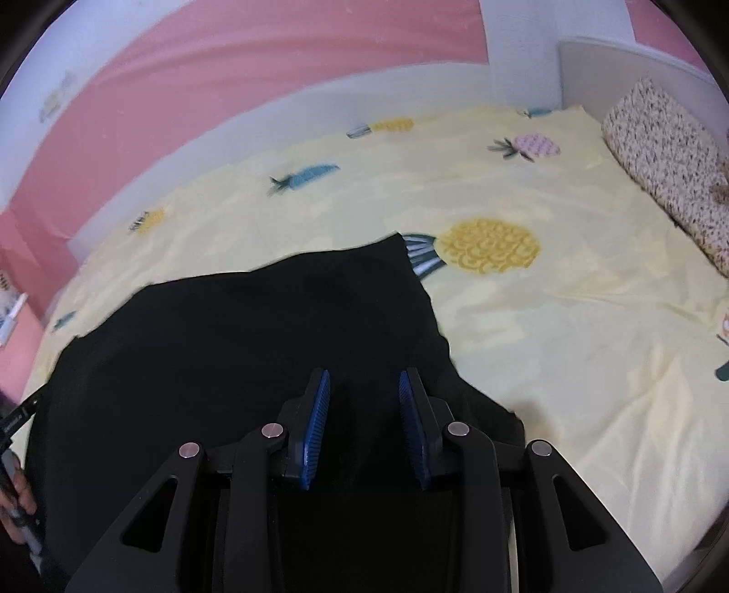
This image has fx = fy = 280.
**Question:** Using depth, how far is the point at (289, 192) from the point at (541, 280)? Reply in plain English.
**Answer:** roughly 43 centimeters

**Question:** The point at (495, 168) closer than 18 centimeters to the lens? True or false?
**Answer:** False

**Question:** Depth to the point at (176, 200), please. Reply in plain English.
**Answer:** It's 59 centimeters away.

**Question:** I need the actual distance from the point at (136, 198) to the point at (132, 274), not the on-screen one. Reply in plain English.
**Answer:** Roughly 49 centimeters.

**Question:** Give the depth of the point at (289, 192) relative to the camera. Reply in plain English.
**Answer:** It's 47 centimeters away.

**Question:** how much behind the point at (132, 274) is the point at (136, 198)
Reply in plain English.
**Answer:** 24 centimeters farther.

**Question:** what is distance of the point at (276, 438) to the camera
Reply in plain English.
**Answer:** 7 centimeters from the camera.

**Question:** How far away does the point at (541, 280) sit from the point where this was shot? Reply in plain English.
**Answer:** The camera is 22 centimeters from the point at (541, 280).

